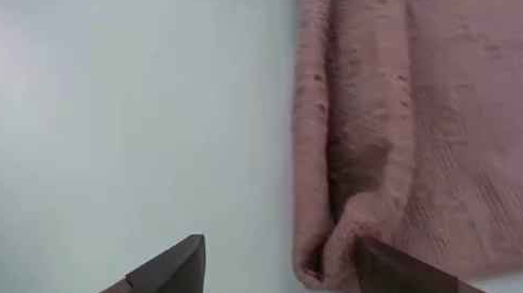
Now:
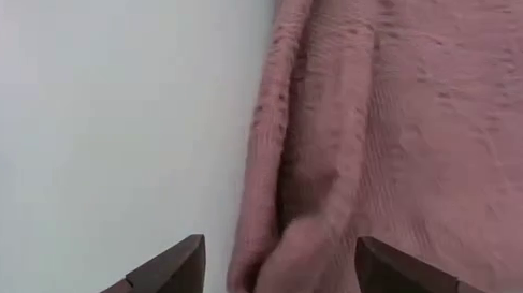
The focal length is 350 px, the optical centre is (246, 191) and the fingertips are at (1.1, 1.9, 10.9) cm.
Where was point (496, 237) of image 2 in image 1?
out of view
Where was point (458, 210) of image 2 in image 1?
out of view
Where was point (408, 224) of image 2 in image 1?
[473, 187]
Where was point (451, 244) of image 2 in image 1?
out of view
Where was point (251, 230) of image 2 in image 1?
[307, 212]
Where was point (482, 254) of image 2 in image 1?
out of view
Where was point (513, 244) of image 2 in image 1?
out of view
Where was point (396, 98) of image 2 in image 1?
[439, 59]
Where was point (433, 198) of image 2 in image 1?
[497, 155]
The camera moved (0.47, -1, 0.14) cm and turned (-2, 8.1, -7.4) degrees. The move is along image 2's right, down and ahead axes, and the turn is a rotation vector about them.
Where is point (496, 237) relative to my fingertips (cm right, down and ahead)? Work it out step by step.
Match in image 1: out of view, so can't triangulate
Estimated depth ~ 15.5 cm
Right of the camera = (x - centre x) * depth / focal length = (496 - 246) * 15.5 / 350 = 11.1 cm
Down from the camera = (y - centre y) * depth / focal length = (237 - 191) * 15.5 / 350 = 2.0 cm
Offset = (right, down, depth) - fingertips = (11.1, 2.0, 15.5) - (1.1, 1.9, 10.9) = (10.0, 0.1, 4.6) cm
Would the fingertips close on that exact spot? no
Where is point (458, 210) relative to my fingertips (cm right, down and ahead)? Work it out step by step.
Match in image 1: out of view, so can't triangulate
Estimated depth ~ 16.1 cm
Right of the camera = (x - centre x) * depth / focal length = (458 - 246) * 16.1 / 350 = 9.8 cm
Down from the camera = (y - centre y) * depth / focal length = (210 - 191) * 16.1 / 350 = 0.9 cm
Offset = (right, down, depth) - fingertips = (9.8, 0.9, 16.1) - (1.1, 1.9, 10.9) = (8.7, -1.0, 5.2) cm
Would the fingertips close on that exact spot? no
